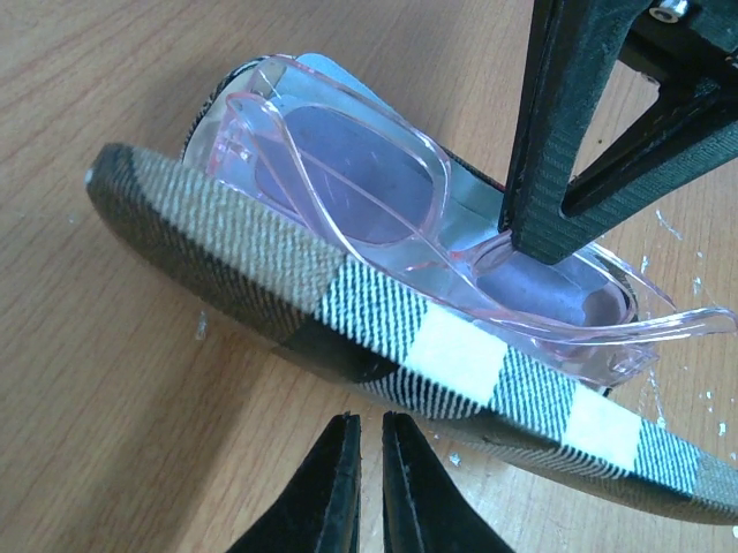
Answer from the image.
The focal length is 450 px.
### Determine whether the spot at pixel (565, 442) is positioned at a distance of less than 0.1m from the camera.
Yes.

### Find the sunglasses. Give the pixel, then the depth in meters.
(346, 190), 0.134m

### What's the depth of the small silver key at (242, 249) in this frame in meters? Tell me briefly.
I can't spot any small silver key.

